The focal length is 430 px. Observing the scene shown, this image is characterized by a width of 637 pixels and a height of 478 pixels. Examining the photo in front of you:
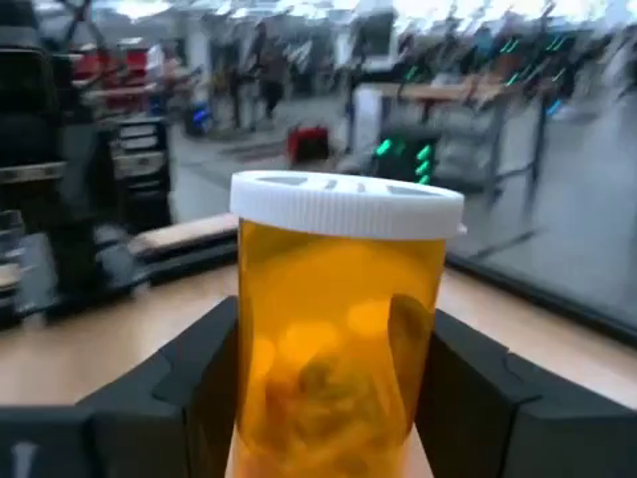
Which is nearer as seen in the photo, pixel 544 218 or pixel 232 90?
pixel 544 218

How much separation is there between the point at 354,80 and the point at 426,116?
706 mm

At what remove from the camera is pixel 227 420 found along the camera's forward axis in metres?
0.077

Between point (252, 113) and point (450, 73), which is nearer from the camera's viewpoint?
point (450, 73)

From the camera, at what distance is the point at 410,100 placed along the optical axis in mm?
3564

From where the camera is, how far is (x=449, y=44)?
356.3cm

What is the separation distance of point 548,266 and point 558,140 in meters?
1.775

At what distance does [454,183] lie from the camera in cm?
344.6

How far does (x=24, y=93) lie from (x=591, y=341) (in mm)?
461

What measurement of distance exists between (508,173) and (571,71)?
977 mm

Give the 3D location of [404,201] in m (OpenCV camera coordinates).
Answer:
(0.014, -0.006, 0.071)

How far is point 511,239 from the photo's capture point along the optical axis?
2.658 meters

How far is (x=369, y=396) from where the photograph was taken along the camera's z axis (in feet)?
0.260

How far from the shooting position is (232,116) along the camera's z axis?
4979 mm

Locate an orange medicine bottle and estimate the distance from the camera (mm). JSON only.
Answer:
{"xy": [340, 325], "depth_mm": 76}

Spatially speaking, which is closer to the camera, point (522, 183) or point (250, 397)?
point (250, 397)

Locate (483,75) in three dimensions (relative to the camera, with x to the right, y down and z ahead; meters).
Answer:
(1.285, -1.283, 3.447)

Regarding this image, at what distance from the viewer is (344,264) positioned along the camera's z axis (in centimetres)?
7.3
